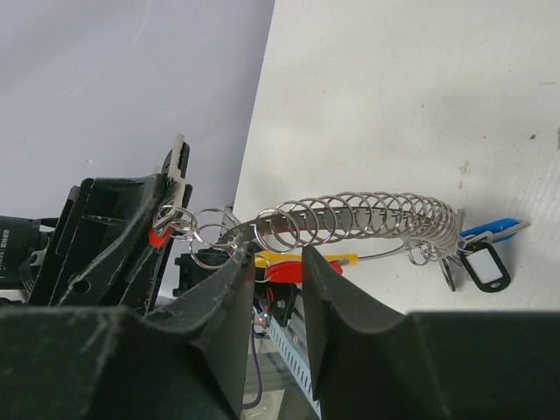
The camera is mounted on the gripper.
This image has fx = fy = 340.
Exceeds 0.4 in in width: the black tag at (x=485, y=267)? Reply YES or NO.
YES
What's the depth of the black tag at (x=485, y=267) in this frame? No need to be exact.
9 in
